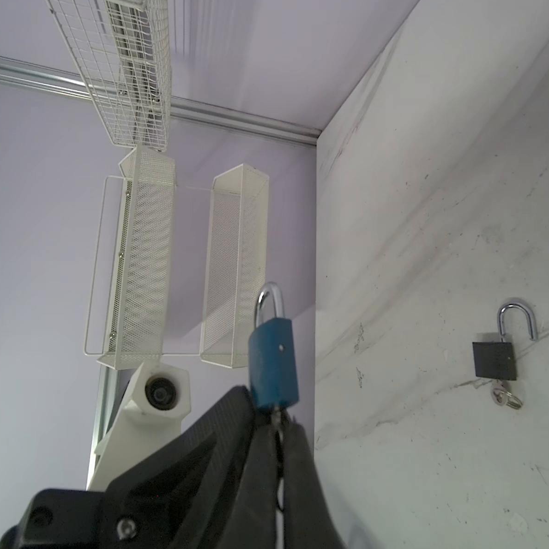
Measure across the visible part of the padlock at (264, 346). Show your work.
Actual span ≈ 1.6 cm
Opposite edges: (248, 348), (293, 344)
Span in pixels = √((293 − 248)² + (348 − 344)²) = 45 px
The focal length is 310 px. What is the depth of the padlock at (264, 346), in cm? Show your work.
Depth = focal length × actual span / span in pixels = 310 × 1.6 / 45 = 11.0 cm
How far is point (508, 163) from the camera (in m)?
0.272
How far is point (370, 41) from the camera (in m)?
0.506
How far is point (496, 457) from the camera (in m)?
0.262
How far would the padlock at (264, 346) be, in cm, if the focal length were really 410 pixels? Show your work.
Depth = focal length × actual span / span in pixels = 410 × 1.6 / 45 = 14.6 cm
